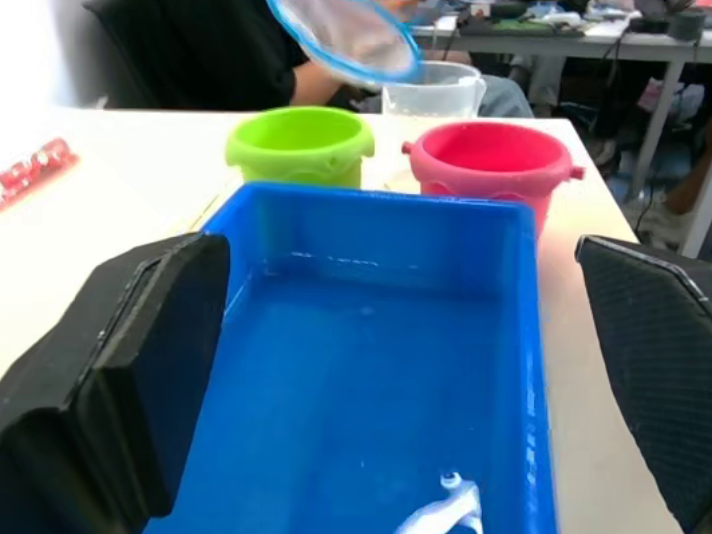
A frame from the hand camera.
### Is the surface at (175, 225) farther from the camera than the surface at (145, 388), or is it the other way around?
the surface at (175, 225)

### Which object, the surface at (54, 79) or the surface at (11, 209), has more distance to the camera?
the surface at (54, 79)

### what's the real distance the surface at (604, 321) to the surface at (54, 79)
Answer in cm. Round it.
approximately 116 cm

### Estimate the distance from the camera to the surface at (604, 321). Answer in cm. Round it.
approximately 9 cm

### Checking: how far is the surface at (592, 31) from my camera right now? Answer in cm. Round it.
approximately 108 cm

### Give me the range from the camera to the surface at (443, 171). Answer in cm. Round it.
approximately 35 cm

